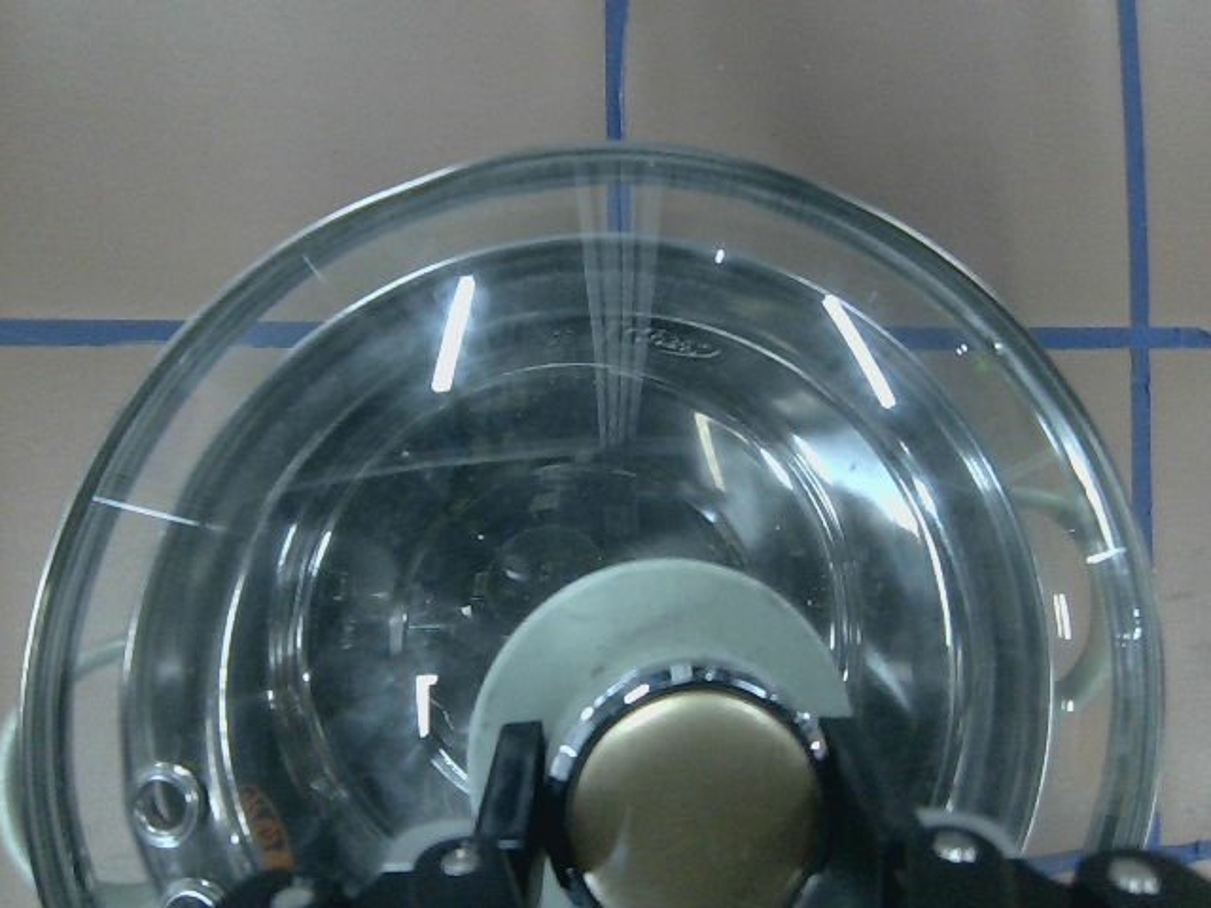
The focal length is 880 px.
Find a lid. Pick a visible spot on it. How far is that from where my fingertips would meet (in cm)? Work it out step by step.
Where the fingertips would meet: pixel (678, 771), depth ~ 16.0 cm
Lid: pixel (296, 506), depth ~ 22.9 cm
Forward = object depth - fingertip depth = 22.9 - 16.0 = 6.9 cm
Right of the fingertips ~ -9.5 cm
Down from the fingertips ~ -4.4 cm
Total distance = sqrt(forward**2 + right**2 + down**2) = sqrt(6.9**2 + (-9.5)**2 + (-4.4)**2) = 12.5 cm
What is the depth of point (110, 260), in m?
0.33
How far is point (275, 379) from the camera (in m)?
0.22
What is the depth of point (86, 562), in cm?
20.8
